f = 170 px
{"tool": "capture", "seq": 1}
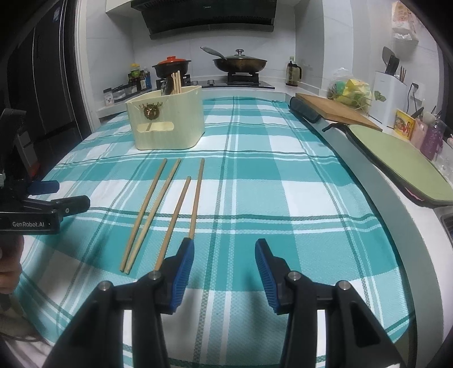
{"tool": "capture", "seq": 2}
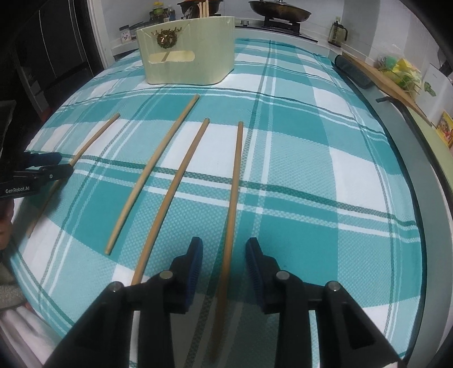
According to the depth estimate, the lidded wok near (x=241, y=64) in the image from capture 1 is 0.726m from the camera.
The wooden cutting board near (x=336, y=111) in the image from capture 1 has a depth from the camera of 0.382m.
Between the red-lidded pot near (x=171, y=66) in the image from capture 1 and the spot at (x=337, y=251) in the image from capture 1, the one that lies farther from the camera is the red-lidded pot near (x=171, y=66) in the image from capture 1.
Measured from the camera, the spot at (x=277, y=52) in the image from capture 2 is 0.394m away.
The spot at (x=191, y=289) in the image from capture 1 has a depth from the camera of 0.149m.
